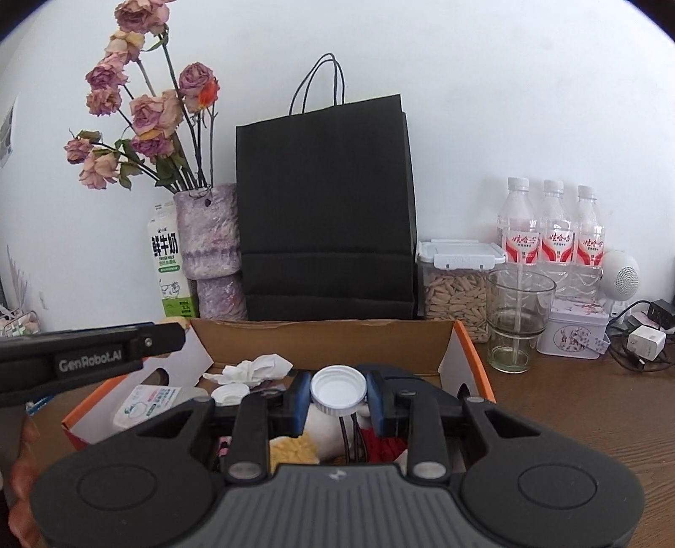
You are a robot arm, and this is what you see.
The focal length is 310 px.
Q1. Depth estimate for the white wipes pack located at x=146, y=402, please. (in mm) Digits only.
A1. 228

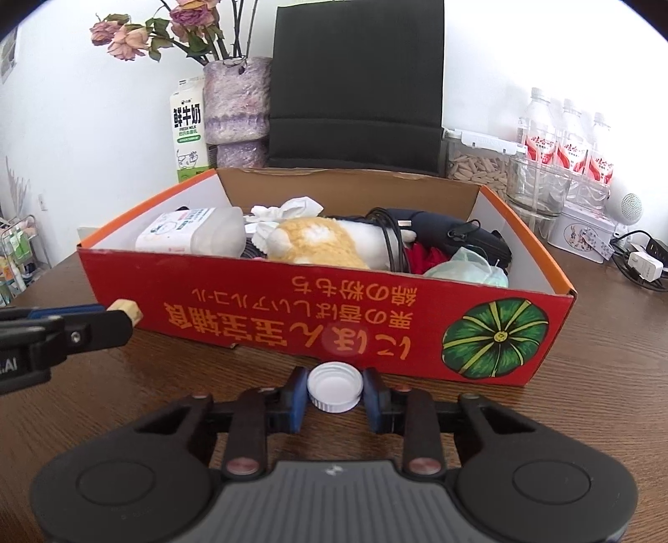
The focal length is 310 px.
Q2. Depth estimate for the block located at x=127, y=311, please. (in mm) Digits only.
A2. 143

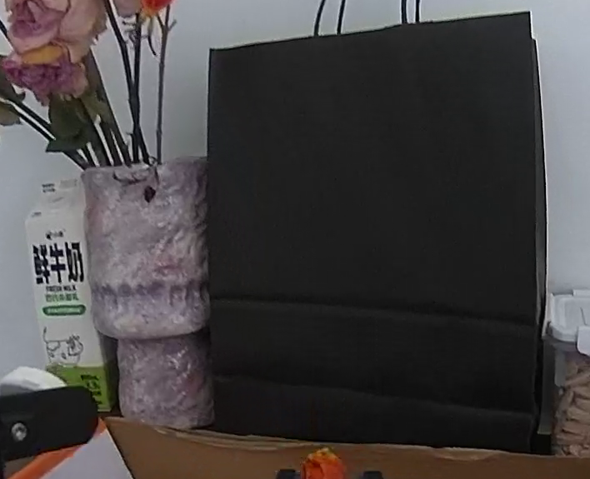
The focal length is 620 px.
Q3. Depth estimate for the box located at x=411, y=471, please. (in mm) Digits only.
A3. 333

